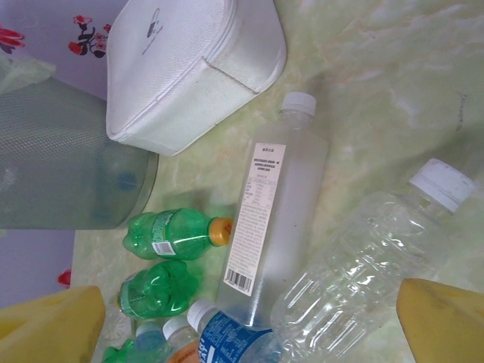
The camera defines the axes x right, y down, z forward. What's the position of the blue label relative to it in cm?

[-1.5, 13.0, 24.1]

